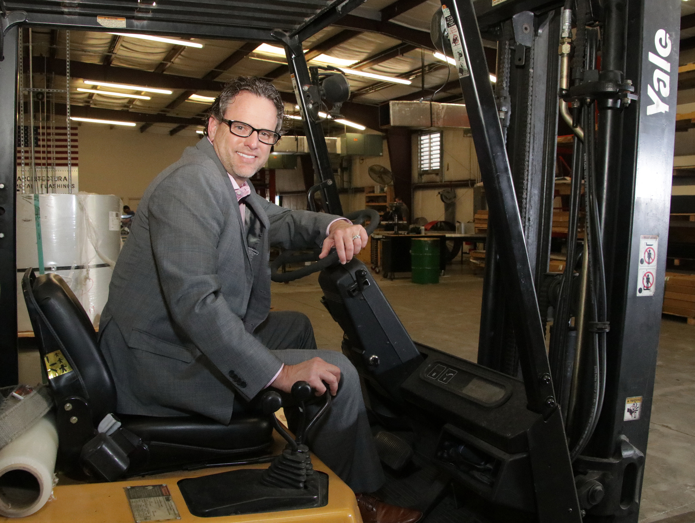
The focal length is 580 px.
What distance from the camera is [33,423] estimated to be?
61.9 inches

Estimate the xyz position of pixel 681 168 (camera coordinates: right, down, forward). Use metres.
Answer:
(4.02, -1.12, 6.95)

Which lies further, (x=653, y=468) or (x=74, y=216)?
(x=74, y=216)

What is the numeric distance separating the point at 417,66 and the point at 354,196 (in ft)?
29.5

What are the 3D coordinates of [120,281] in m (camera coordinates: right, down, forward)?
(-0.71, 0.06, 1.81)

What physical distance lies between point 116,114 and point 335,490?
19174 millimetres

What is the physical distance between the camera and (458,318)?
6.98 m

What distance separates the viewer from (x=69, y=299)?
1.67 meters

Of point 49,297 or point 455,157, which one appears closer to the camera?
point 49,297

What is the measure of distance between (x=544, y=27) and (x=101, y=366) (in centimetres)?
192

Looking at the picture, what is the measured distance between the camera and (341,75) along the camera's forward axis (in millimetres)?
2201

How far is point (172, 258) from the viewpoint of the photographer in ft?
5.25

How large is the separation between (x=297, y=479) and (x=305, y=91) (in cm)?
156

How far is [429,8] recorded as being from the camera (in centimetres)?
926

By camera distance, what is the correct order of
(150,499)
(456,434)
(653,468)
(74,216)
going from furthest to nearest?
(74,216)
(653,468)
(456,434)
(150,499)

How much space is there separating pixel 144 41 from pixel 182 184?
10267 mm

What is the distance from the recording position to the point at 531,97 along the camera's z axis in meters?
2.23

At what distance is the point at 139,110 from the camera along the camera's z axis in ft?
61.7

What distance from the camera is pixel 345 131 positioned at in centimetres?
2020

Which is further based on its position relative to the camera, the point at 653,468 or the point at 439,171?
the point at 439,171

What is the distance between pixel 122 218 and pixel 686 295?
7.15 metres

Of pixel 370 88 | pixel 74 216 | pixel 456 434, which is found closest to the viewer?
pixel 456 434

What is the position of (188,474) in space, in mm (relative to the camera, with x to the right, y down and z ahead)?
(-466, 626, 1695)
